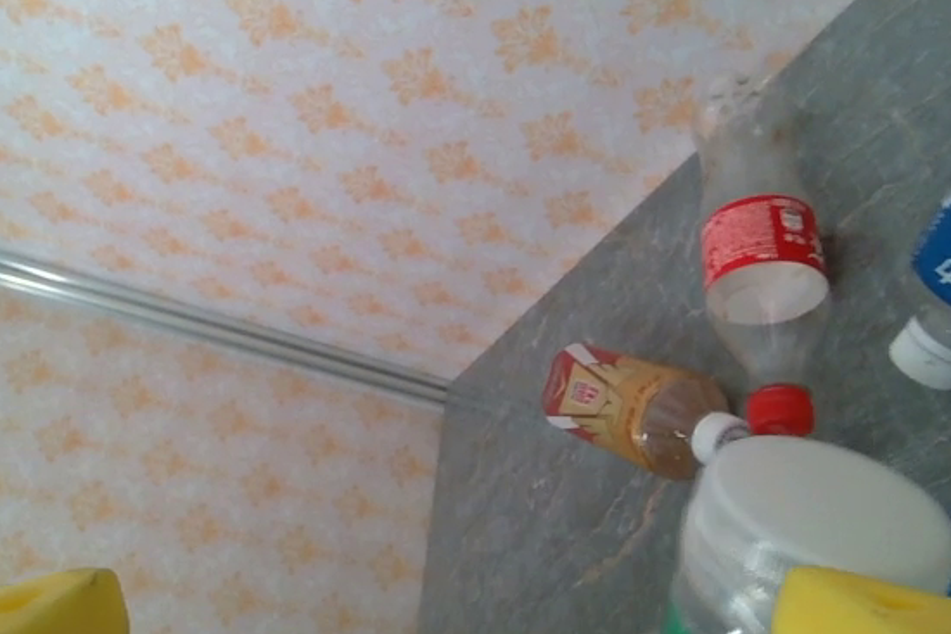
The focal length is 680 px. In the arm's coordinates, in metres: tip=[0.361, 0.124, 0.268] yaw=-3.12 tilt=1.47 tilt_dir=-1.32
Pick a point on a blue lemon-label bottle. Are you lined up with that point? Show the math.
Blue lemon-label bottle: pixel (944, 342)
Where the gripper would land if it went straight down: right of the image
Offset right in the image ~ 0.000 m
Offset up in the image ~ 0.157 m
Image right, in the arm's axes = (cos(yaw), sin(yaw)) = (cos(-3.12), sin(-3.12)) = (-1.000, -0.022)
Image up, in the arm's axes = (-sin(yaw), cos(yaw)) = (0.022, -1.000)
Move = offset right * image right + offset up * image up = 0.000 * (-1.000, -0.022) + 0.157 * (0.022, -1.000) = (0.003, -0.157) m
Goal = tip + move = (0.361, 0.124) + (0.003, -0.157) = (0.364, -0.033) m
Length of the move = sqrt(0.003**2 + (-0.157)**2) = 0.157 m
Lined up (within 0.02 m)? 0.157 >= 0.02, so no
